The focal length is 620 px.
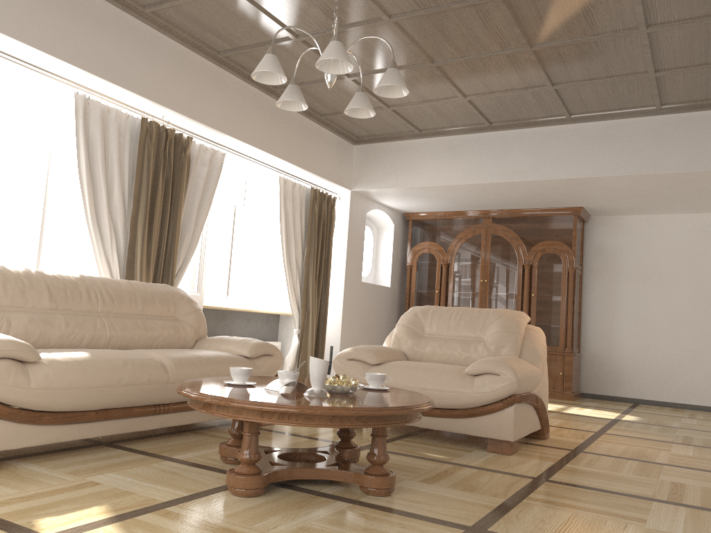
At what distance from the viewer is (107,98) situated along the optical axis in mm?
4493

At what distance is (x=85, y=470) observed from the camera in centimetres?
264

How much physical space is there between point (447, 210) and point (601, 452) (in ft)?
15.3

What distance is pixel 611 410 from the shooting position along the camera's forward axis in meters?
6.44

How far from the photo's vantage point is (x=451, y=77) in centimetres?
535

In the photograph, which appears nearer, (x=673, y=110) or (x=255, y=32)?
(x=255, y=32)

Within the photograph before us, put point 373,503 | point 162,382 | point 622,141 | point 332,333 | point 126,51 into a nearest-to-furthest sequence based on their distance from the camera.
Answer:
point 373,503
point 162,382
point 126,51
point 622,141
point 332,333

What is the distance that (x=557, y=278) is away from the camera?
746cm

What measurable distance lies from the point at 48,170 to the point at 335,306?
3703mm

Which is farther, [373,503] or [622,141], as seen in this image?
[622,141]

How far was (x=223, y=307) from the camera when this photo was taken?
252 inches

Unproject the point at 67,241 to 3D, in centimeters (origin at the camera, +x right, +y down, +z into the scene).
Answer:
(-245, -21, 522)

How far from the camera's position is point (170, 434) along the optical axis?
3570mm

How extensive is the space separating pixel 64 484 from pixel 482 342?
9.26 feet

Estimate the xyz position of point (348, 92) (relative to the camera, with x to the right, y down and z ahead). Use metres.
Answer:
(-0.06, -1.66, 5.87)

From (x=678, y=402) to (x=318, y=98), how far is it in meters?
5.36

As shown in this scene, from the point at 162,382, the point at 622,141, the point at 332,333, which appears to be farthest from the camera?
the point at 332,333

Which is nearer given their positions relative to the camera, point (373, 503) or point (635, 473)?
point (373, 503)

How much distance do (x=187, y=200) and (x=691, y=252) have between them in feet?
19.0

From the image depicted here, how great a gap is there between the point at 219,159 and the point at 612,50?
339 cm

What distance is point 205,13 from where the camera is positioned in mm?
4523

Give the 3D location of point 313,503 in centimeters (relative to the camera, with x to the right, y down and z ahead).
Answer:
(-16, 92, 239)

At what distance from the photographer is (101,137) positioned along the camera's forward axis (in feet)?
14.8
